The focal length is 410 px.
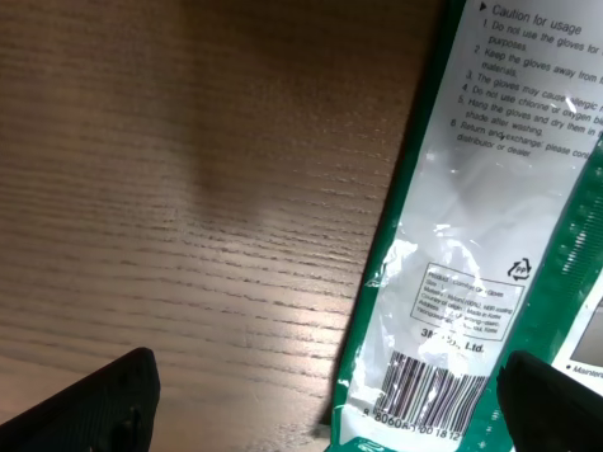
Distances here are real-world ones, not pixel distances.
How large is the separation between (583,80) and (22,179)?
17.5 centimetres

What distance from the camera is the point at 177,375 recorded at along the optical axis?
0.164 m

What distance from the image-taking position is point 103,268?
0.490ft

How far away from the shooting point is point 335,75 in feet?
0.405

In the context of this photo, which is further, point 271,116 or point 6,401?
point 6,401

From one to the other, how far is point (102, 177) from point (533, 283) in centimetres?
14.6

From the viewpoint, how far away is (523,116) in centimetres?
11.5

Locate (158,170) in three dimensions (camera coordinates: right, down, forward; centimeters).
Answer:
(-4.6, -1.8, 13.6)

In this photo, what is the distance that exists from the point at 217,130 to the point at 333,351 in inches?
3.55

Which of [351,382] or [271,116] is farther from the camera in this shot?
[351,382]

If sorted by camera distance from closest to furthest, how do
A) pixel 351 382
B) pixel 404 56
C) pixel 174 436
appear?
1. pixel 404 56
2. pixel 351 382
3. pixel 174 436

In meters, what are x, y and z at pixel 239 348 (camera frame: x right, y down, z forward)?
(-0.023, 0.047, 0.158)

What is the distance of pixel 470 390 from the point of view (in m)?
0.146

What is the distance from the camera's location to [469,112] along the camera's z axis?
117 millimetres

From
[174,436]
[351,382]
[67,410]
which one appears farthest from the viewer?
[174,436]

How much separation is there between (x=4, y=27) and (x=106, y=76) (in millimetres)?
30

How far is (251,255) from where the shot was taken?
0.475ft

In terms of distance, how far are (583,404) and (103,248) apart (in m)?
0.143

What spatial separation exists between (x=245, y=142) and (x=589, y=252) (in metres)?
0.115

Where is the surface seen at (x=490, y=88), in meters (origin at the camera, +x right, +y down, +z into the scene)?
(0.054, -0.039, 0.114)

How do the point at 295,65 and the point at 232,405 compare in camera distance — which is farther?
the point at 232,405

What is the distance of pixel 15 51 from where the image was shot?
0.413ft

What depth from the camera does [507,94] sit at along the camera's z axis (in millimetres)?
114
